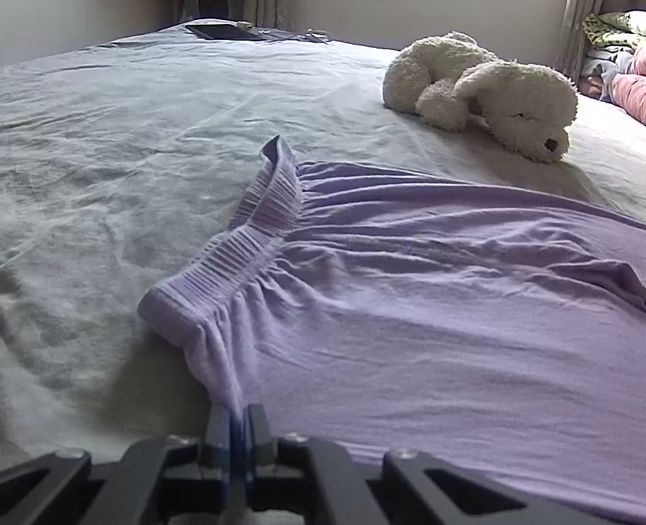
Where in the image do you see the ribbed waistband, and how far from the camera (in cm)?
(240, 243), 24.5 cm

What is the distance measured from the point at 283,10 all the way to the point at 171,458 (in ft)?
8.660

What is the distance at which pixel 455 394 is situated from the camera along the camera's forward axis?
0.618ft

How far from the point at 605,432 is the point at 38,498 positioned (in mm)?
205

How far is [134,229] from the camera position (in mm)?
270

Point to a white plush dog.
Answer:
[487, 93]

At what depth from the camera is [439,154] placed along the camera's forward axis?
482 mm

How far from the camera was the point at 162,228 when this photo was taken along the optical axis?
0.273 m

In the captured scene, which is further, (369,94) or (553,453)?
(369,94)

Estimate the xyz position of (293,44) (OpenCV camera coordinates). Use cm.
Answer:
(-6.4, -61.9, 132.3)

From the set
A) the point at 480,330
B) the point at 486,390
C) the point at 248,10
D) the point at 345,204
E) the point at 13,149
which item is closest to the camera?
the point at 486,390

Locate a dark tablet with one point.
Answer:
(227,31)

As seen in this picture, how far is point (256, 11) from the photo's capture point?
2371 mm

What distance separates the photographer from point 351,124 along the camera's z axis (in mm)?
535

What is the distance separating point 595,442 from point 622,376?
0.055 m

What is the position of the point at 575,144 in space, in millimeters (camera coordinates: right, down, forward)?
(398, -185, 692)

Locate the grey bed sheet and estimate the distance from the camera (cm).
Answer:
(80,150), 39.2 cm

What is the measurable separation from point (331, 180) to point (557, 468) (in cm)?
23.6

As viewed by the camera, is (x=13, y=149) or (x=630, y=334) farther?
(x=13, y=149)

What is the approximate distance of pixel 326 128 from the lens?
50.6 cm

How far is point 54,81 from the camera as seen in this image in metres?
0.673
